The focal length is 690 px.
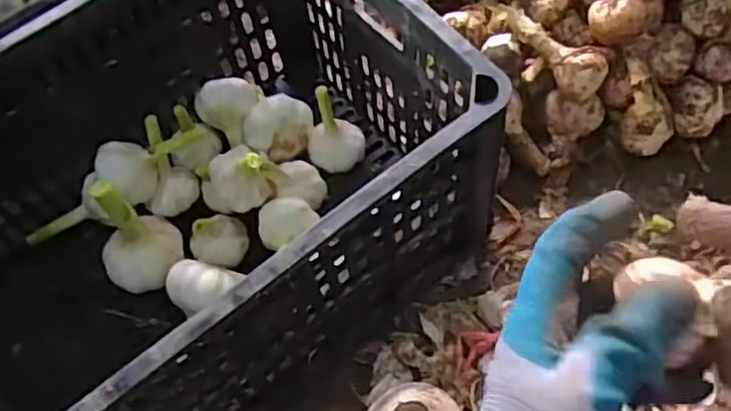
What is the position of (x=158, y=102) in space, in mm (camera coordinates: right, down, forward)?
(-190, -94, 635)

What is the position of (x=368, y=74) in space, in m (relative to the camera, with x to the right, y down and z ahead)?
(0.003, -0.121, 0.642)

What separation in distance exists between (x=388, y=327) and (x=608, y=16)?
35.0cm

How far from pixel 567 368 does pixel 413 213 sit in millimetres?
276

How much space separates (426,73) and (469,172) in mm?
84

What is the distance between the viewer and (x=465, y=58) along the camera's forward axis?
48.2 cm

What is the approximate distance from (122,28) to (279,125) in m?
0.17

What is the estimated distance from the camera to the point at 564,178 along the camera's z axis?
69.5cm

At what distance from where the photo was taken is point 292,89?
754 millimetres

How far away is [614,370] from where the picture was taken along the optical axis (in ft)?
0.87

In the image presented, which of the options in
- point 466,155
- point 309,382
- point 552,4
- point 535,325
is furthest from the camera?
point 552,4

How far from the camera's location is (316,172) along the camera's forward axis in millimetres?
654

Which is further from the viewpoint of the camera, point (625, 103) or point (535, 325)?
point (625, 103)

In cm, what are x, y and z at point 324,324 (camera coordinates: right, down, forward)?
(-3.5, 10.2, 59.6)

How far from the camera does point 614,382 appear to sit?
0.860ft

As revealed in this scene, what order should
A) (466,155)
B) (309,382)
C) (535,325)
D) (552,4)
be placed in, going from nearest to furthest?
(535,325), (466,155), (309,382), (552,4)

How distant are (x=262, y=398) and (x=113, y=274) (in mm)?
178

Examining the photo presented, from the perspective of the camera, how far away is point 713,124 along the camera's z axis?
67.6 cm

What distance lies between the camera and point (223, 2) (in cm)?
61.8

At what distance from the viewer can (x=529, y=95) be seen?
28.85 inches

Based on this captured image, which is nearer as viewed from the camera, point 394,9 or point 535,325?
point 535,325

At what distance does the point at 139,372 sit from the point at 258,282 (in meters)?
0.08

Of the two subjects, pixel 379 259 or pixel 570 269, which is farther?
pixel 379 259
